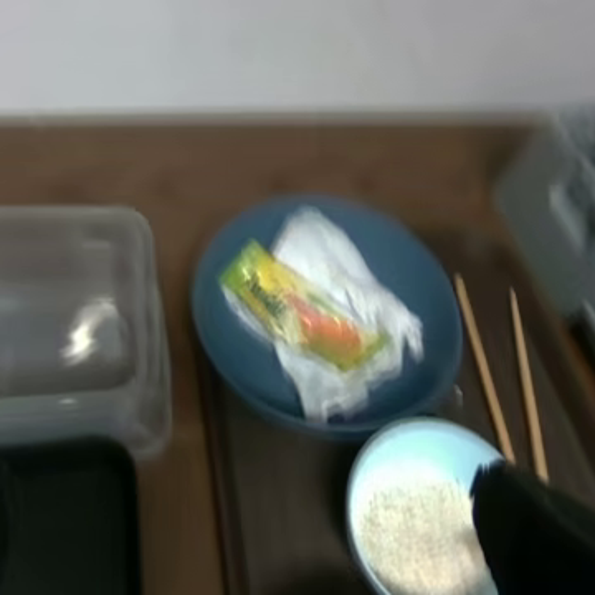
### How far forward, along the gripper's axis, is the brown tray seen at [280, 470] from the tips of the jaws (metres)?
0.211m

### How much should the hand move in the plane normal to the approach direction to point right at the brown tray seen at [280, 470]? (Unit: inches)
1.0in to the right, 7.8in down

